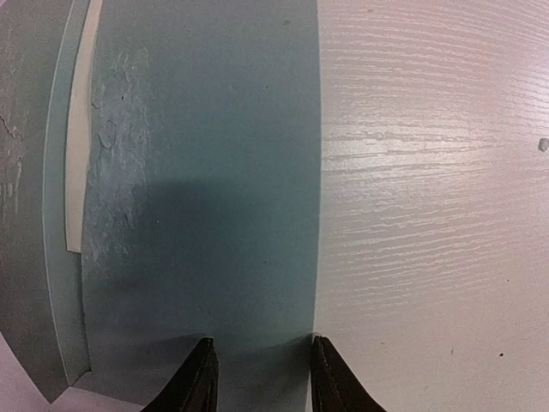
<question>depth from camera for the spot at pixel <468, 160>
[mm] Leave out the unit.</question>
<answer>89</answer>
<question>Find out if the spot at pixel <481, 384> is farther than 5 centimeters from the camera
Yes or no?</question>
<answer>yes</answer>
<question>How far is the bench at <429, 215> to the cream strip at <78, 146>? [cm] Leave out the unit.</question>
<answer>12.8</answer>
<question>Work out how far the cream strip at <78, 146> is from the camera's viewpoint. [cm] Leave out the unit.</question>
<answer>9.0</answer>
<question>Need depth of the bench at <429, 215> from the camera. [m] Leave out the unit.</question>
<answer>0.091</answer>
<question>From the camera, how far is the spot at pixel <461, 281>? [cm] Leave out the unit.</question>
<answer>9.0</answer>
